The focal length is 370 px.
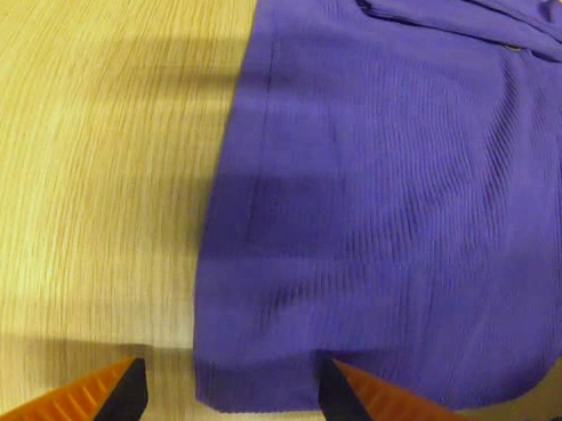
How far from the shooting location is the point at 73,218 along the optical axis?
0.16 m

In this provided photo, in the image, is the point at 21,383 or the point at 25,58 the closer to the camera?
the point at 21,383

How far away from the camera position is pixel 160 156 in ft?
0.56

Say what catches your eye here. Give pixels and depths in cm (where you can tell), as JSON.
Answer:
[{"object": "desk", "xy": [19, 146], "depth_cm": 15.9}, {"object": "purple garment", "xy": [418, 180]}]

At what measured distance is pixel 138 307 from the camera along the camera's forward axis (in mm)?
150

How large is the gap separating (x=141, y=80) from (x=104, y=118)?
0.03 m

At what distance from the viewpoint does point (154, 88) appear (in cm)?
18.3

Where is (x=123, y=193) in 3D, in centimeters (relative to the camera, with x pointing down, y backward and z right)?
(-1.0, -16.4, -7.5)

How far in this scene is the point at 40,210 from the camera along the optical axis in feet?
0.50

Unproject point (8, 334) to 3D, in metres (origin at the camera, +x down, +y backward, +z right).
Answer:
(0.070, -0.133, -0.132)

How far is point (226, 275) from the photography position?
16.0cm

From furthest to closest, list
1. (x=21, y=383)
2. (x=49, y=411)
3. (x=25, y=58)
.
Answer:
1. (x=25, y=58)
2. (x=21, y=383)
3. (x=49, y=411)

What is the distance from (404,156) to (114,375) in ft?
0.59

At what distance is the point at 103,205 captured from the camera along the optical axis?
0.526ft

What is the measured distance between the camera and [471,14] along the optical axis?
0.24m

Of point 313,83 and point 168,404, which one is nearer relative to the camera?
point 168,404

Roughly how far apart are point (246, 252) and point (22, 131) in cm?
14.6

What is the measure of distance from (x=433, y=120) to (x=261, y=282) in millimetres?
145
